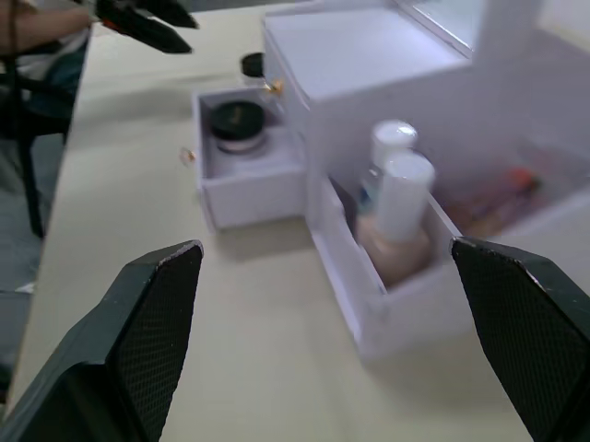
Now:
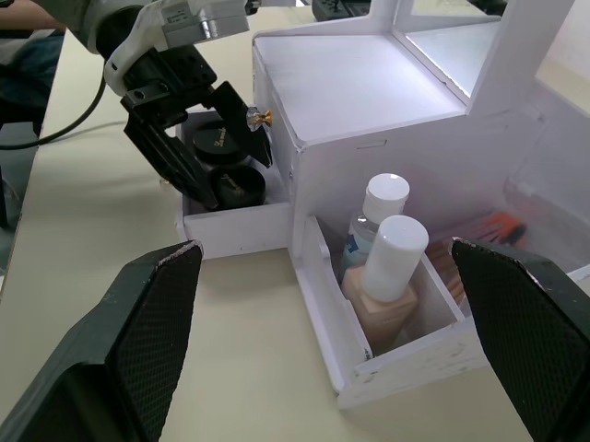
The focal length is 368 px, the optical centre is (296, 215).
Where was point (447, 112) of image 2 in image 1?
[451, 63]
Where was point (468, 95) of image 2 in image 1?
[472, 47]
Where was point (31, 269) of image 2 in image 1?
[66, 243]
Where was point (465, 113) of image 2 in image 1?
[468, 62]
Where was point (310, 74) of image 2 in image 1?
[316, 43]
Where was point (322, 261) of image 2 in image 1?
[334, 214]
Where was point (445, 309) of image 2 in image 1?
hidden
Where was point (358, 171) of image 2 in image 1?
[366, 127]
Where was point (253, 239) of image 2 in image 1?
[270, 205]
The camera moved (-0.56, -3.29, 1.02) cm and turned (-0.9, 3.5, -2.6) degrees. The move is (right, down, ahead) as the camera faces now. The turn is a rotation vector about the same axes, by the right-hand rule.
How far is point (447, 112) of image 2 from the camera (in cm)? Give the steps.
In image 1: (451, 63)
Lens distortion: small
Corrected for the turn = (451, 63) rotated by (0.9, -3.5, 2.6) degrees = (433, 67)
Parallax in y = 67 − 112 = -45 px
Pixels from centre = 67 − 215 = -148 px
Depth = (focal length × move down − pixels from centre × move ahead) ÷ parallax = (368 × (-3.29) − (-148) × 1.02) ÷ (-45) = (-1210.72 − (-150.96)) ÷ (-45) = -1059.76 ÷ (-45) = 23.6 cm
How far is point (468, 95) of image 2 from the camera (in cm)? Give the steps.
In image 1: (472, 47)
Lens distortion: small
Corrected for the turn = (472, 47) rotated by (0.9, -3.5, 2.6) degrees = (454, 52)
Parallax in y = 52 − 95 = -43 px
Pixels from centre = 52 − 215 = -163 px
Depth = (focal length × move down − pixels from centre × move ahead) ÷ parallax = (368 × (-3.29) − (-163) × 1.02) ÷ (-43) = (-1210.72 − (-166.26)) ÷ (-43) = -1044.46 ÷ (-43) = 24.3 cm
